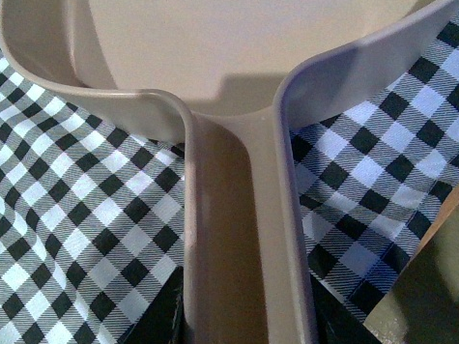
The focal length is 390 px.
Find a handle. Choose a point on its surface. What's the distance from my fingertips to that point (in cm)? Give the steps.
Where the fingertips would meet: pixel (241, 279), depth ~ 10.2 cm
Handle: pixel (249, 318), depth ~ 9.2 cm
Ahead = object depth - fingertip depth = 9.2 - 10.2 = -1.0 cm
Right of the fingertips ~ 0.1 cm
Down from the fingertips ~ 0.7 cm
Straight-line distance = sqrt(ahead**2 + right**2 + down**2) = sqrt((-1.0)**2 + 0.1**2 + 0.7**2) = 1.2 cm
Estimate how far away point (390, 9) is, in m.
0.17
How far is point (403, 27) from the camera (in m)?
0.11
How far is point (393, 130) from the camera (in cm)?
16.8
